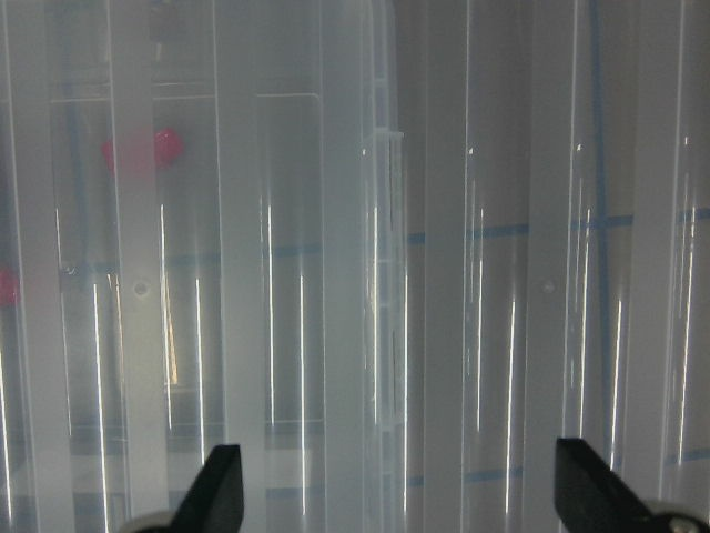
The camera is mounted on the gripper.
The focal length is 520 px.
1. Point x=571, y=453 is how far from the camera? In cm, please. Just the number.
13.5
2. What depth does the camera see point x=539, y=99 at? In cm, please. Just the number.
30.4
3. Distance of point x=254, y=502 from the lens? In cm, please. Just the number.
32.0
